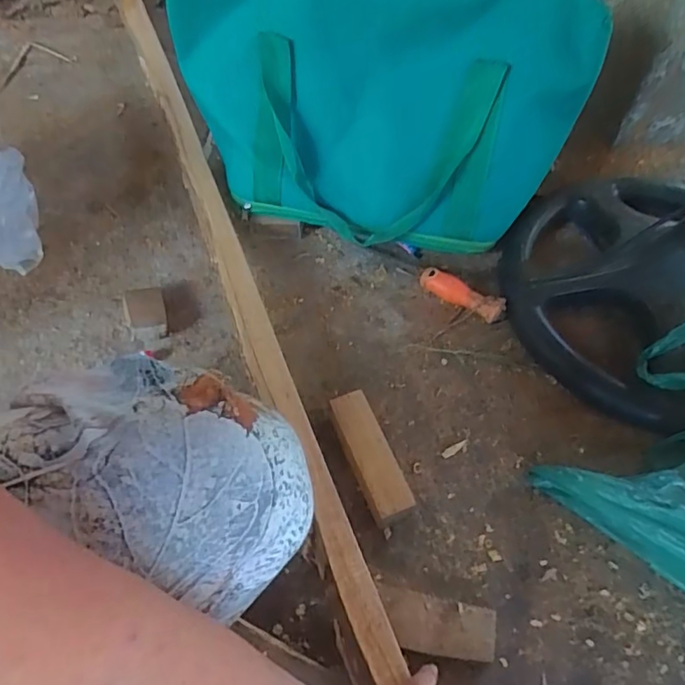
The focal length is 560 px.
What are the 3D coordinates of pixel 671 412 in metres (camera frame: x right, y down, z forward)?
(0.359, 0.077, 0.609)

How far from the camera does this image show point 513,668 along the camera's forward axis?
49.6cm

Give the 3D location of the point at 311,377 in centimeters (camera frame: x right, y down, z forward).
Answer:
(-3.6, 4.1, 65.0)

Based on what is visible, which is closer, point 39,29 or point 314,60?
point 314,60

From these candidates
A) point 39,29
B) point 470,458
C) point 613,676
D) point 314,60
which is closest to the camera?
point 613,676

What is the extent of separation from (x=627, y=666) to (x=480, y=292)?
42.1cm

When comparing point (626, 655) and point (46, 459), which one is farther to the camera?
point (626, 655)

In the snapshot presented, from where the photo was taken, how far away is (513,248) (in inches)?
29.69

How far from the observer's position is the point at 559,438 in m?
0.62

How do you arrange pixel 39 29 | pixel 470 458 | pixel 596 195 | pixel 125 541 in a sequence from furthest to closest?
pixel 39 29 > pixel 596 195 > pixel 470 458 > pixel 125 541

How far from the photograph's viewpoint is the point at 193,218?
0.79m

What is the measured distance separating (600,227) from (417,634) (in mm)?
548

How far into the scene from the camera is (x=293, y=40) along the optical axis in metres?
0.65

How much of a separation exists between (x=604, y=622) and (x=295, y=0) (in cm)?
72.0

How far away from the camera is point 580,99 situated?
0.67 m

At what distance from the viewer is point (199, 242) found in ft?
2.54

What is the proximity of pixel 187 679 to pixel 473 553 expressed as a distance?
38.1cm

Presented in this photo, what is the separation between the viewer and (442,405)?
0.64 meters

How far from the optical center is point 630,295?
0.68m

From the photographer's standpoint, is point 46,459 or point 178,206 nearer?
point 46,459

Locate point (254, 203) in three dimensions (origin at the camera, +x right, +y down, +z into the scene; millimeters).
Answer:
(-120, -189, 758)

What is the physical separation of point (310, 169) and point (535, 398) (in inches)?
15.56

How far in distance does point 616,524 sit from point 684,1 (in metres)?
0.67
